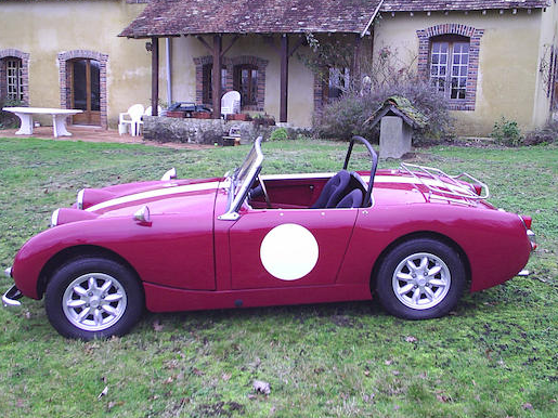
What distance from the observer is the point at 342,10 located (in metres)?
15.9

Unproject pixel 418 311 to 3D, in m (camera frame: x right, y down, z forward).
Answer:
(0.99, 0.72, 4.43)

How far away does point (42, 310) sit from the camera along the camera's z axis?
4776 millimetres

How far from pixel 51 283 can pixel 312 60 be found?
14.0 meters

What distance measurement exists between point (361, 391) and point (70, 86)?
1957cm

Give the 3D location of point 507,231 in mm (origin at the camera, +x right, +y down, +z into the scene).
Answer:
(1608, 156, 4387)

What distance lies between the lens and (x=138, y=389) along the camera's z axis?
143 inches

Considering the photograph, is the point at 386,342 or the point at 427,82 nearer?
the point at 386,342

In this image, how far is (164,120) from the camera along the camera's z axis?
17221 mm

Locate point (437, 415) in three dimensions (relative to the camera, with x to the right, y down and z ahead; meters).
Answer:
(0.83, 1.08, 3.29)

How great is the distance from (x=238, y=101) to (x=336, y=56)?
3.10 m

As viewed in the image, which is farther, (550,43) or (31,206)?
(550,43)

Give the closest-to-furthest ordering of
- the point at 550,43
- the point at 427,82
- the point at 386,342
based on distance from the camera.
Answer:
1. the point at 386,342
2. the point at 427,82
3. the point at 550,43

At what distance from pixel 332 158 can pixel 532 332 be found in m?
7.16

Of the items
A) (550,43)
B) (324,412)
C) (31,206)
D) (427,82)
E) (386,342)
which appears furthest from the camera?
(550,43)

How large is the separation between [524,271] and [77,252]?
10.7ft

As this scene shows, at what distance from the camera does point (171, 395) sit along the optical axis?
3561 millimetres

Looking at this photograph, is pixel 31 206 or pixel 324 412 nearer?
pixel 324 412

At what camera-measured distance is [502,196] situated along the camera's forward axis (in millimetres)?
8202

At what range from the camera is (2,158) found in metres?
12.6

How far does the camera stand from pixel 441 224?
4.32 meters

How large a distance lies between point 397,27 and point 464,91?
8.03 feet

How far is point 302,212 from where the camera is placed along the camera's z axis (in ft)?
14.2
